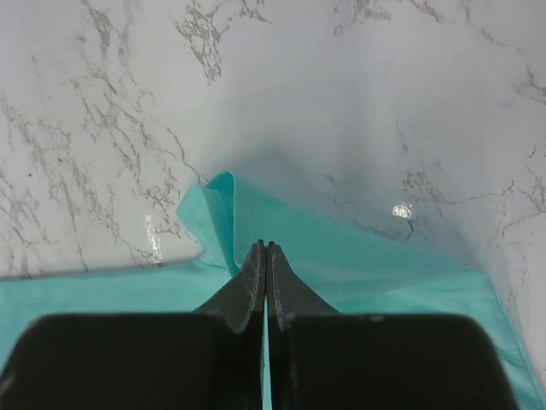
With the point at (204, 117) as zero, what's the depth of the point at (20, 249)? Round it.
approx. 7 centimetres

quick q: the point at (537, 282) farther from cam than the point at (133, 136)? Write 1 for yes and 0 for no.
0

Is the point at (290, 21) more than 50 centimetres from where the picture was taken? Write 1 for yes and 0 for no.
0

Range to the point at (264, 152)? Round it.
approx. 23 centimetres

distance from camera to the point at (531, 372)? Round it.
approx. 21 centimetres

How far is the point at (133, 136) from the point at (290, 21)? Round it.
approx. 14 centimetres

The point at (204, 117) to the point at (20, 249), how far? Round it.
approx. 23 centimetres

